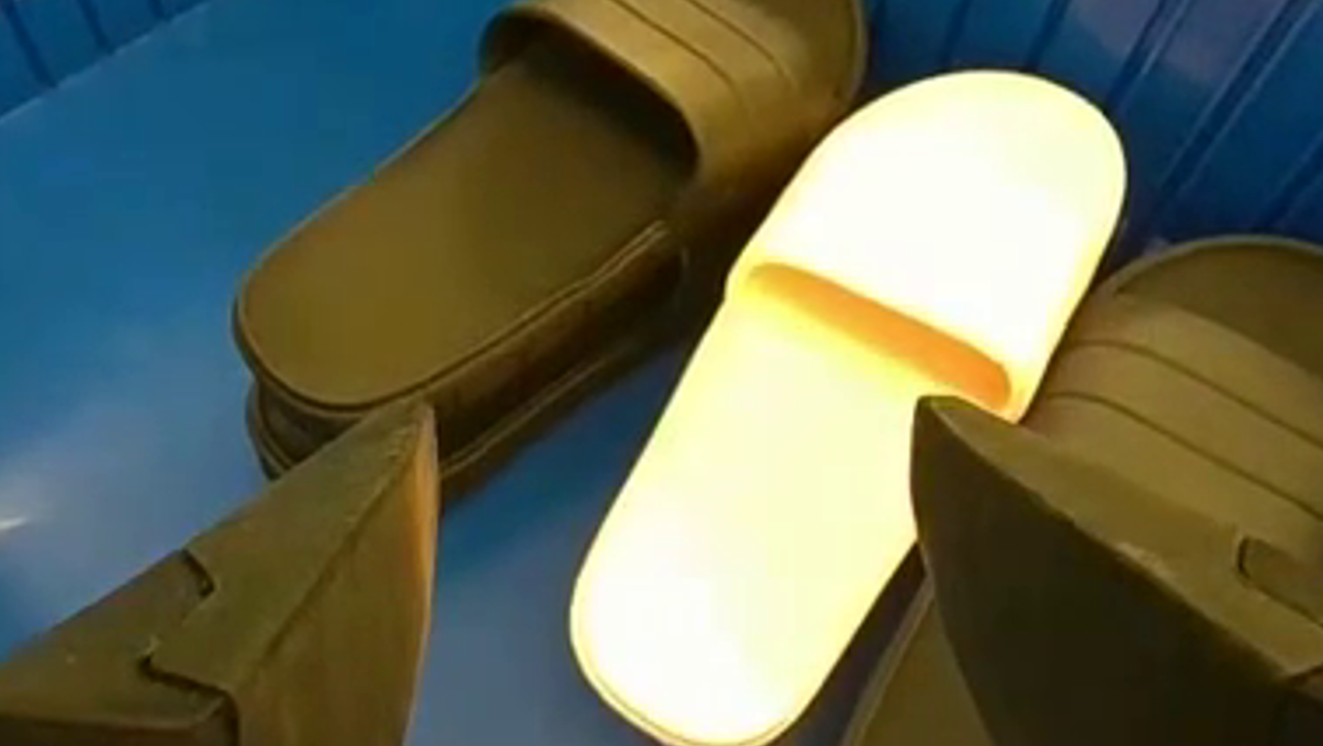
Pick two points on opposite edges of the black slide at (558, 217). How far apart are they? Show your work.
True size: about 9.9 cm
Edge pixels: (452, 112), (654, 311)
Size in pixels = sqrt((654 - 452)^2 + (311 - 112)^2) = 284 px
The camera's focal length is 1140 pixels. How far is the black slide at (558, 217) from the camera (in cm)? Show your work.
Depth = focal length * true size / size in pixels = 1140 * 9.9 / 284 = 39.7 cm
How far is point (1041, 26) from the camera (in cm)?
40.4
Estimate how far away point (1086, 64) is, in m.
0.40
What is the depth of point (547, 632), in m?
0.39
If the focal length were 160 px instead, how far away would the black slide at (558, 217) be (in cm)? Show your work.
Depth = focal length * true size / size in pixels = 160 * 9.9 / 284 = 5.6 cm
